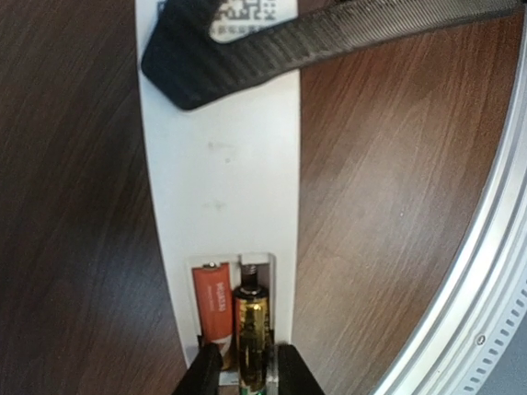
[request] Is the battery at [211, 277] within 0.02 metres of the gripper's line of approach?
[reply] No
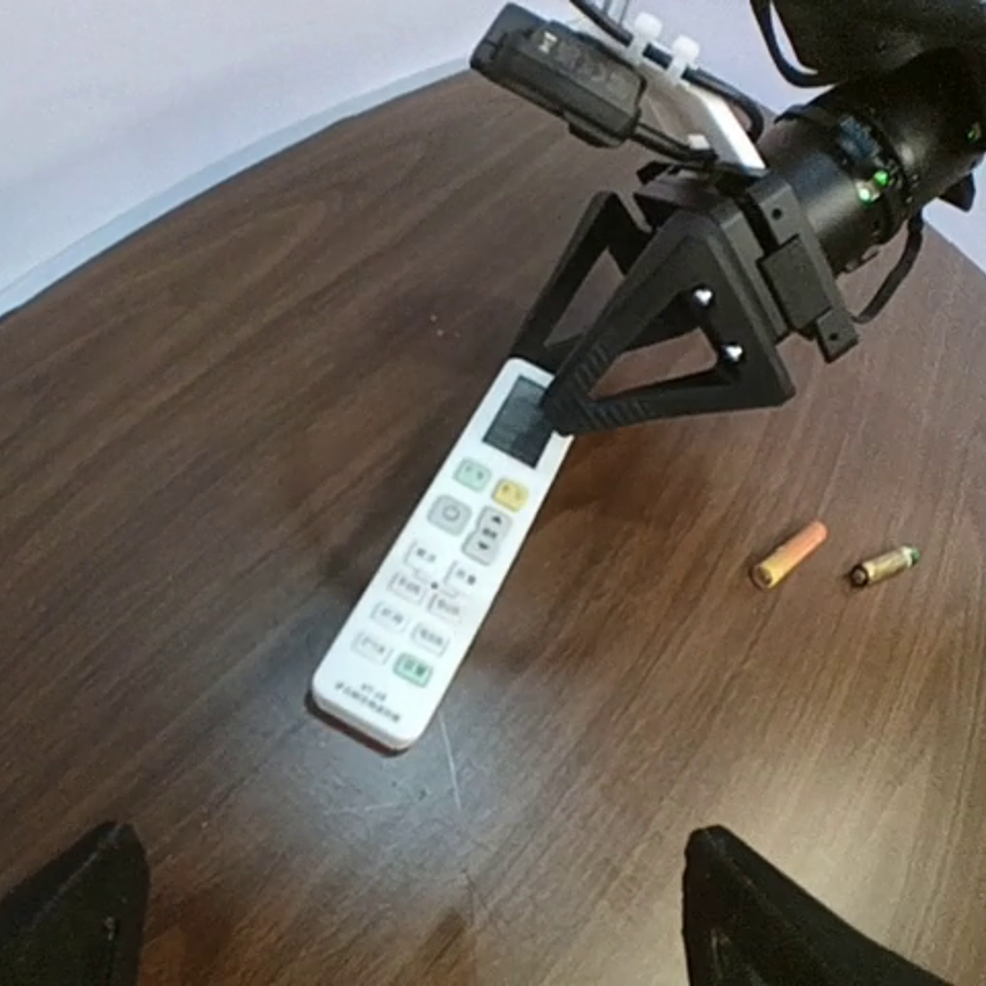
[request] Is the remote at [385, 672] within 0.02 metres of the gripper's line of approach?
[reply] No
